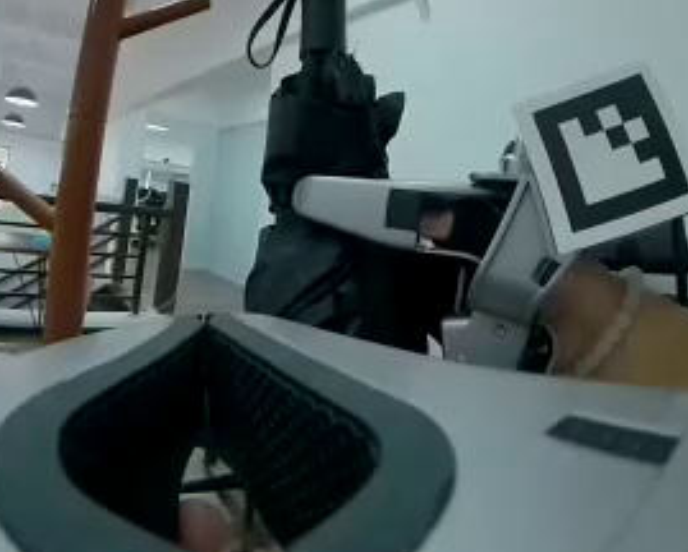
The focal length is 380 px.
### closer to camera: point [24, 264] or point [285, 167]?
Point [285, 167].

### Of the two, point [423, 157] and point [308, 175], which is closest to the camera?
Point [308, 175].

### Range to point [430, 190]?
0.19 m.

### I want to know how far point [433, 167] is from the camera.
1.53 m.

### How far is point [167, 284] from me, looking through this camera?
2.80 m.

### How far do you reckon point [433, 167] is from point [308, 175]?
1.41 m.

